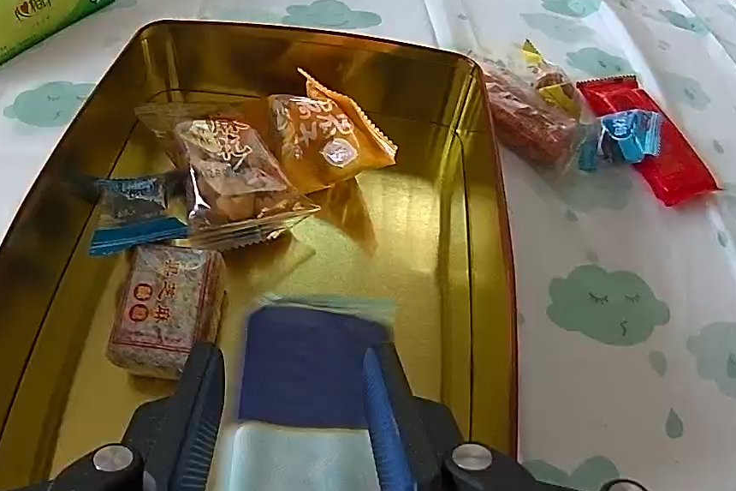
Input: In the picture, would the orange packet be moved right or left to get to the sesame bar?
Output: left
Input: Does the orange packet appear to the left or to the right of the small blue sachet in the frame?
Output: right
Input: To reach the sesame bar, which vertical direction in the picture must the small blue sachet travel?
Output: down
Input: If the orange packet is your reference, is the sesame bar up or down in this image?
Output: down
Input: is the sesame bar less than 3.3 inches across
Return a boolean.
Output: true
